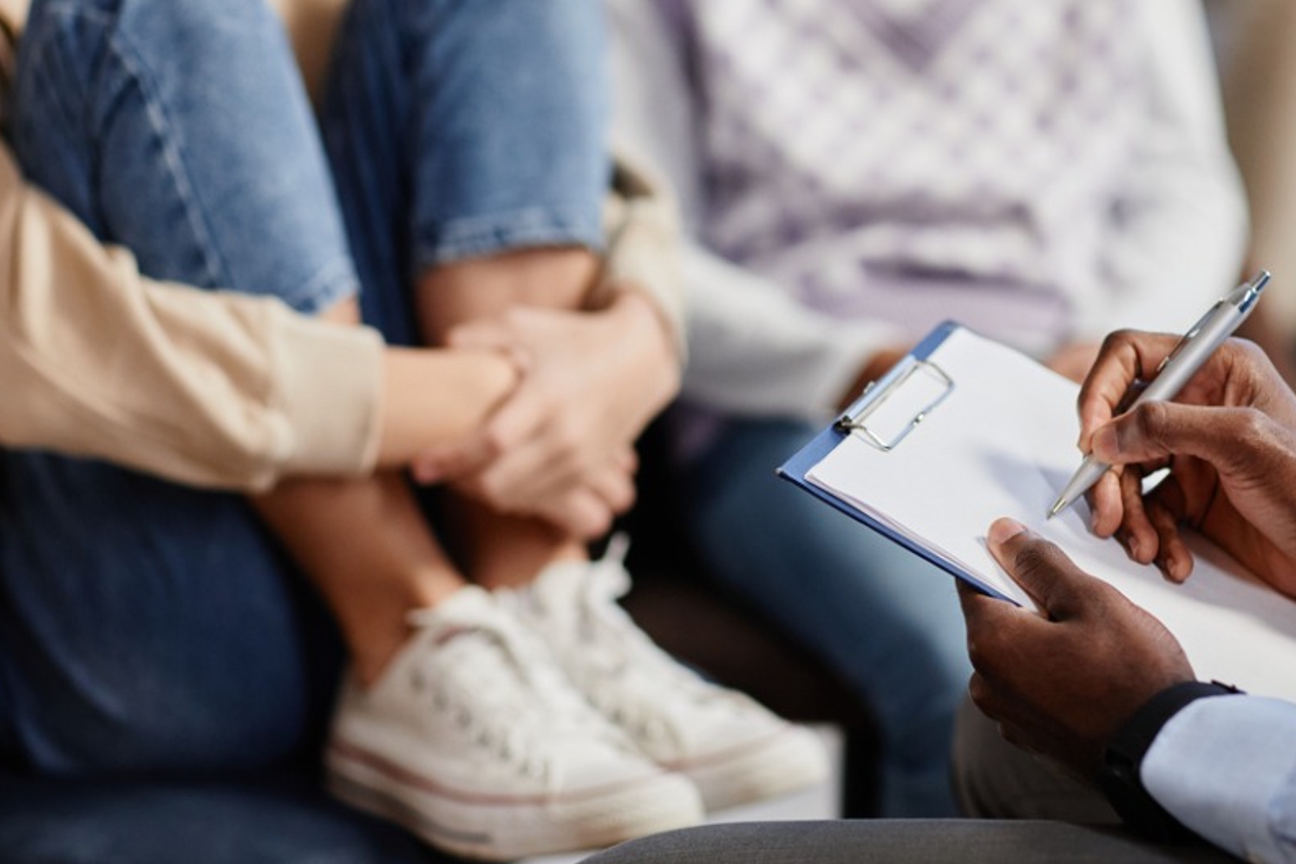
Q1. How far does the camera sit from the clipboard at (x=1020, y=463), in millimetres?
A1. 1081 mm.

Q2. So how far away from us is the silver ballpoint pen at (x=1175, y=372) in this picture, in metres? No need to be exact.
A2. 1.07 m.

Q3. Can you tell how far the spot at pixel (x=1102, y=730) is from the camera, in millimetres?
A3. 997 mm.

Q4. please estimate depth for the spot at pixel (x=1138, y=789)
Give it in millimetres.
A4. 983 mm.

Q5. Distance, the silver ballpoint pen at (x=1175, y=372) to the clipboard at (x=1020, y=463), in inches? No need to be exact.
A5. 3 in.

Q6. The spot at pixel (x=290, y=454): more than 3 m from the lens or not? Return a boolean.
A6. False

